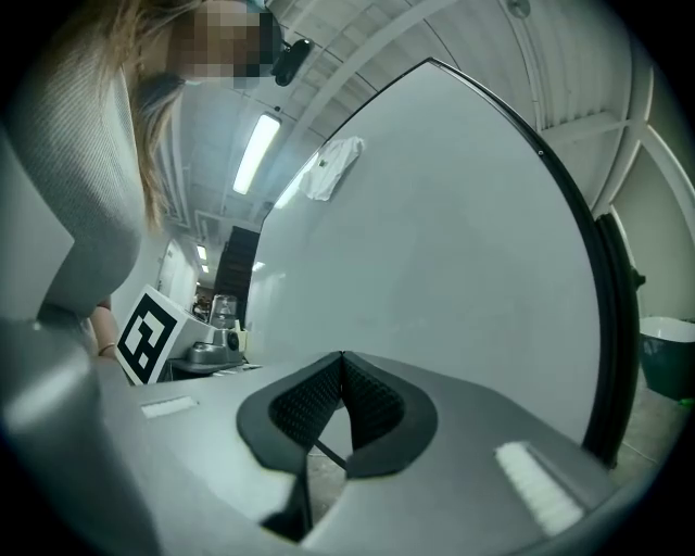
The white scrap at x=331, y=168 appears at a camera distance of 37.7 centimetres.
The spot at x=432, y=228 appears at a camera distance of 16.8 centimetres.
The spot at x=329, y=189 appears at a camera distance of 35.3 centimetres.
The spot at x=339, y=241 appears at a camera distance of 29.6 centimetres.
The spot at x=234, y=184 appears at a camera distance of 147.9 centimetres.
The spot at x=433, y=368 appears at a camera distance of 13.9 centimetres.
